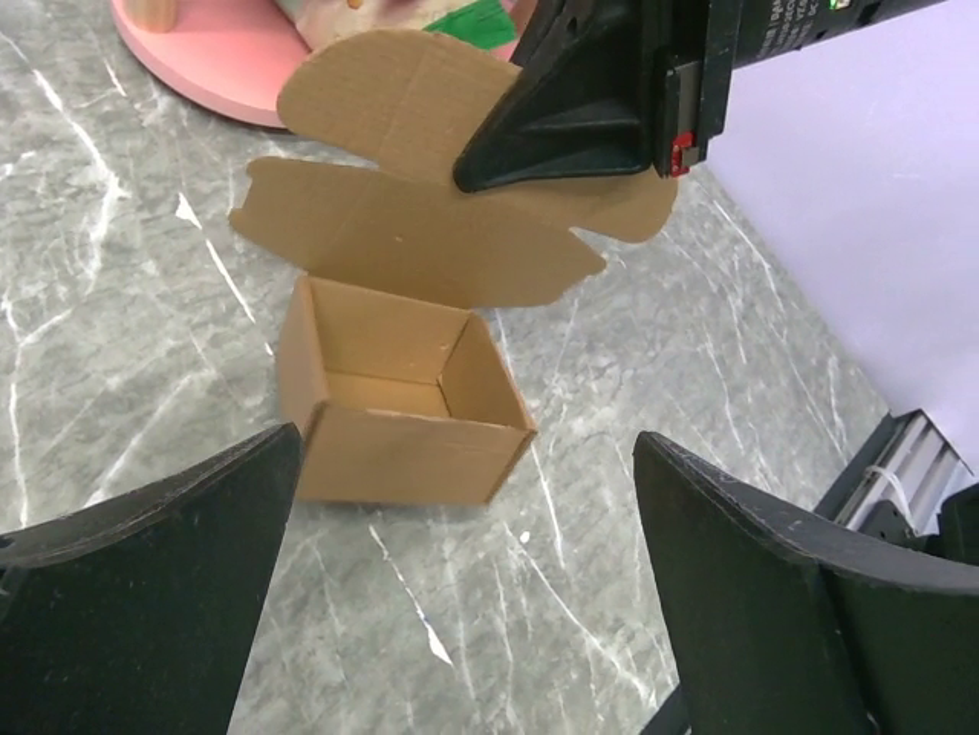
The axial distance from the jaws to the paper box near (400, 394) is 14.2 centimeters.
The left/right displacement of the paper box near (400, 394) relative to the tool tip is 5.0 centimeters to the left.
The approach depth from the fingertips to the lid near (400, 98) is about 13.6 centimeters.
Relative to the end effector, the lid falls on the left.
